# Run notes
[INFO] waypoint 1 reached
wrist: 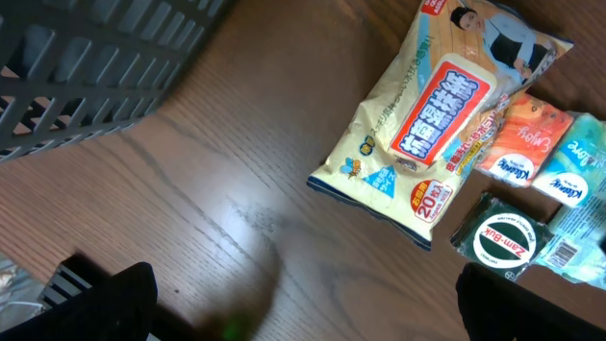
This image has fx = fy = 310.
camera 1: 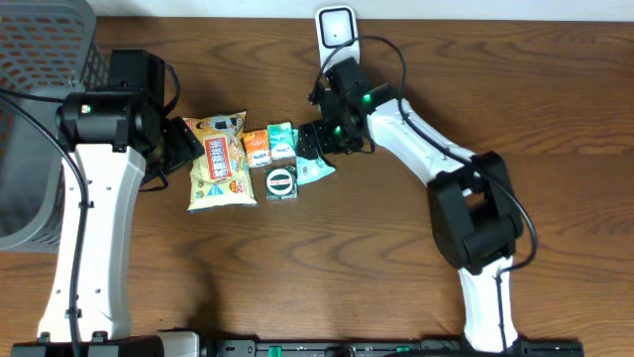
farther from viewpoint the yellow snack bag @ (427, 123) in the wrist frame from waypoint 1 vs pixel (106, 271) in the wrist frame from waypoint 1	pixel (106, 271) in the wrist frame from waypoint 1
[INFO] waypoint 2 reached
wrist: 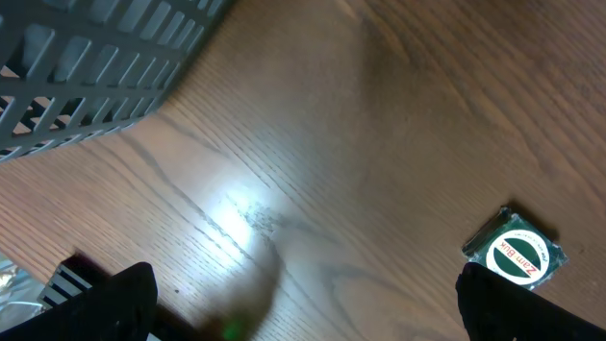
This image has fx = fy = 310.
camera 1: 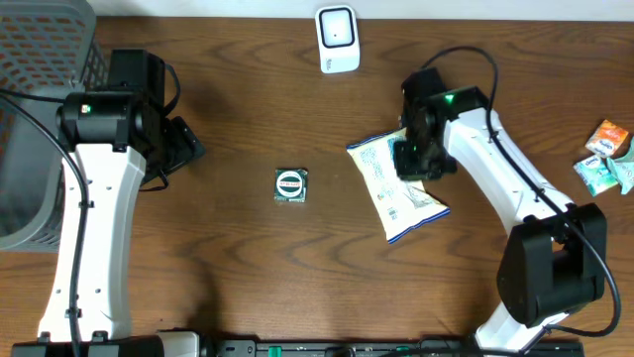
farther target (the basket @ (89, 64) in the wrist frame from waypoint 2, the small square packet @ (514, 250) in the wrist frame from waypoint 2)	small square packet
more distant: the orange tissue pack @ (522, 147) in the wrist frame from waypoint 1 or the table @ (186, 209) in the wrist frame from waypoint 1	table
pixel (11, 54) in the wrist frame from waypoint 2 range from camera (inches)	4.8
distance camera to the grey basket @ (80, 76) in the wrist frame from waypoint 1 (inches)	6.7
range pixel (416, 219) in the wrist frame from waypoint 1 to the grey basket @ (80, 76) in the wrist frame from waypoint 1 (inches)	10.7
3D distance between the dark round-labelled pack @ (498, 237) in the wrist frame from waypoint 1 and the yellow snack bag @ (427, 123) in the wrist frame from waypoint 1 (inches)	5.1
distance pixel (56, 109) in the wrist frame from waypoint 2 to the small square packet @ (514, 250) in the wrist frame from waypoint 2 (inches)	14.5
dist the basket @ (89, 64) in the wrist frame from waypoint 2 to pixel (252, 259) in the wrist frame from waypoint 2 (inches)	9.5
